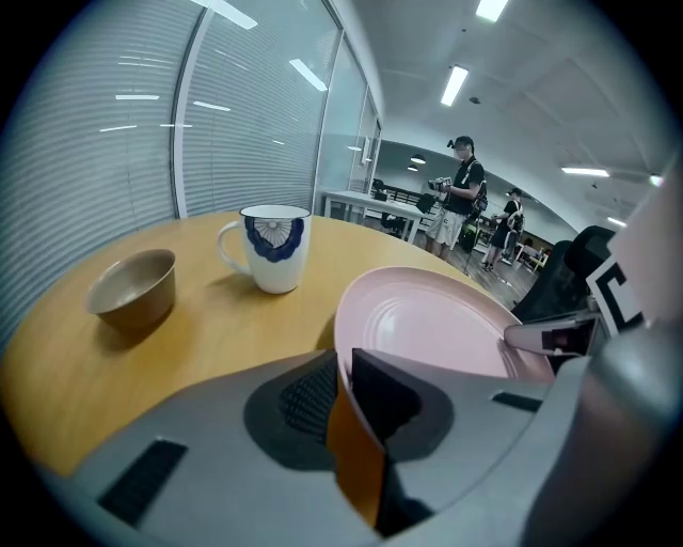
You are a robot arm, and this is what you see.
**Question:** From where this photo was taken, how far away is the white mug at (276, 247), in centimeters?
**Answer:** 15.1

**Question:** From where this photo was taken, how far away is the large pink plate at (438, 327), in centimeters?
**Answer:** 16.2

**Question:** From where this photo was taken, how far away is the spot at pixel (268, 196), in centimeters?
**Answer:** 86.3

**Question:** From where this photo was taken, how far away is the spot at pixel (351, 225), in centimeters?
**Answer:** 53.0

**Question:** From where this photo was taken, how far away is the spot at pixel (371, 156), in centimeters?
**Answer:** 301.8

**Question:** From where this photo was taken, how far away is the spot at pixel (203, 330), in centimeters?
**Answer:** 12.1

